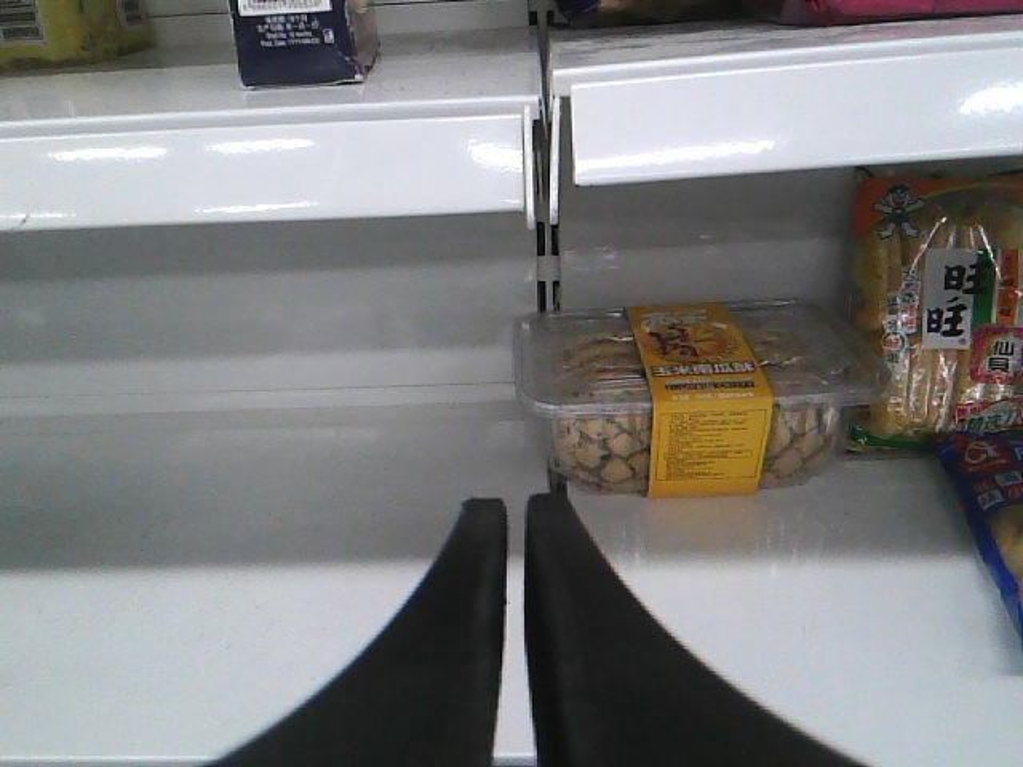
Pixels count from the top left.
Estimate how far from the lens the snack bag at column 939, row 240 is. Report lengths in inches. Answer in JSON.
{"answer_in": 21.7}
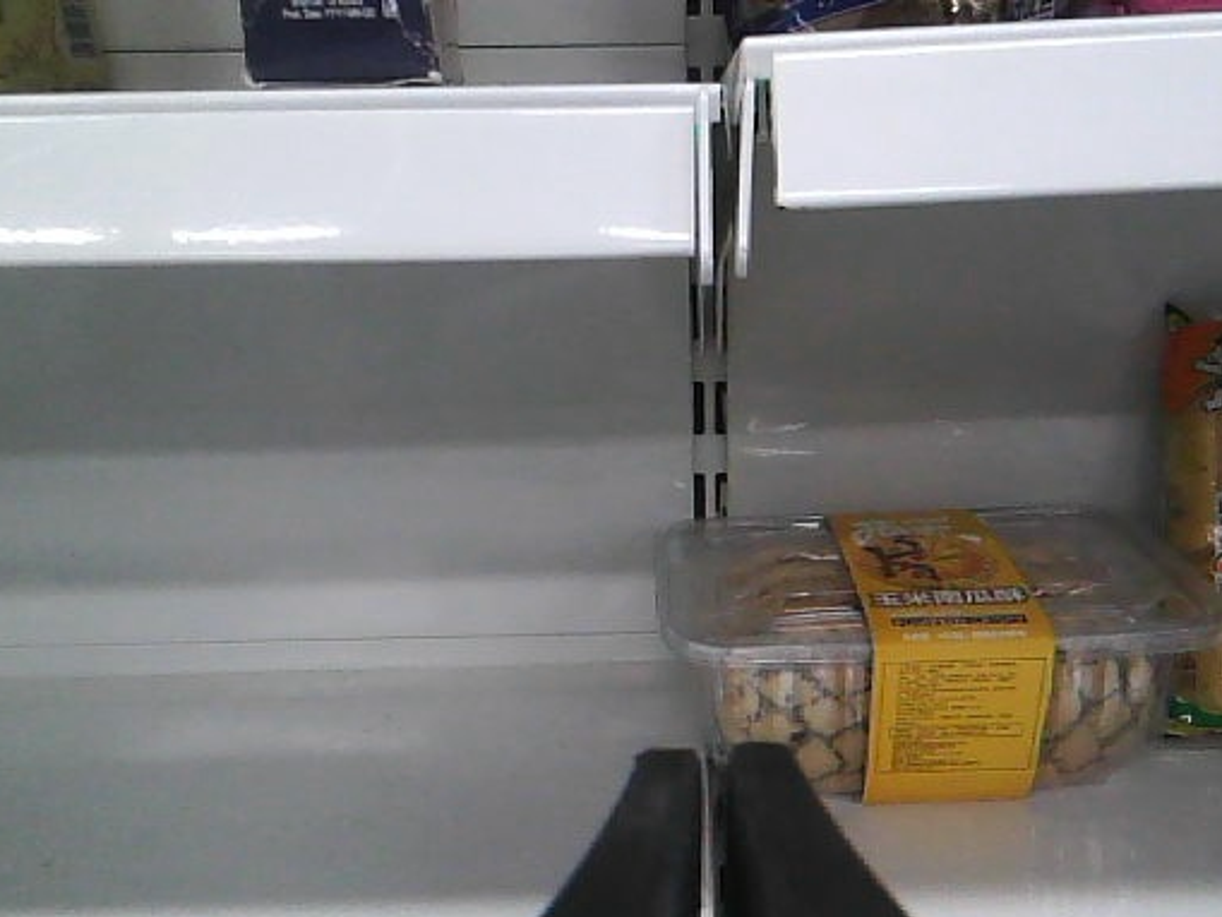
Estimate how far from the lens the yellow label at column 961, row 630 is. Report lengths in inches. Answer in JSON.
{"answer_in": 18.8}
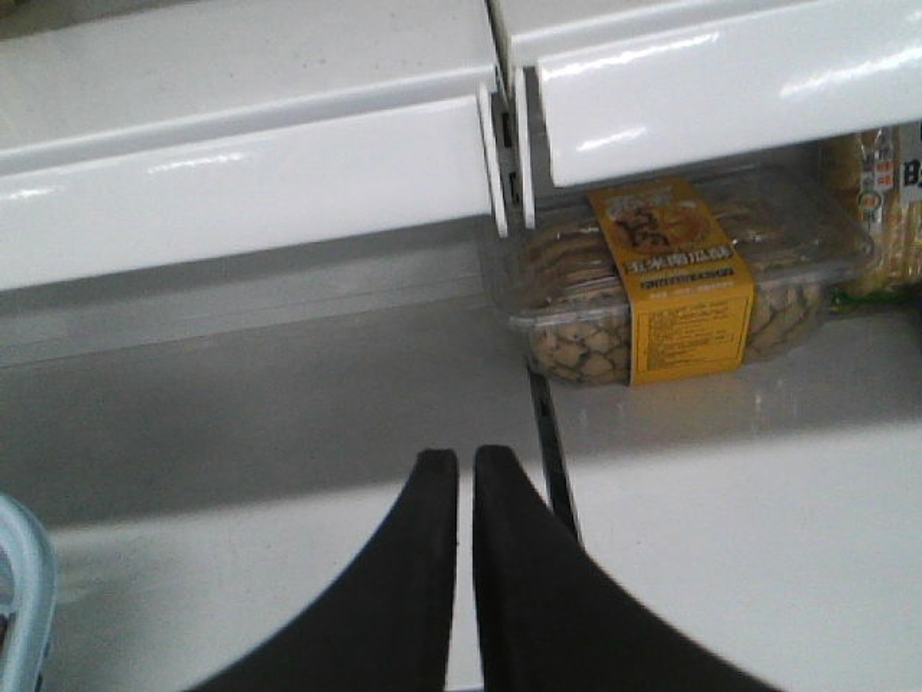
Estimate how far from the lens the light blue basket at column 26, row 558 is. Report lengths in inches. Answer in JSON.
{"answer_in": 11.6}
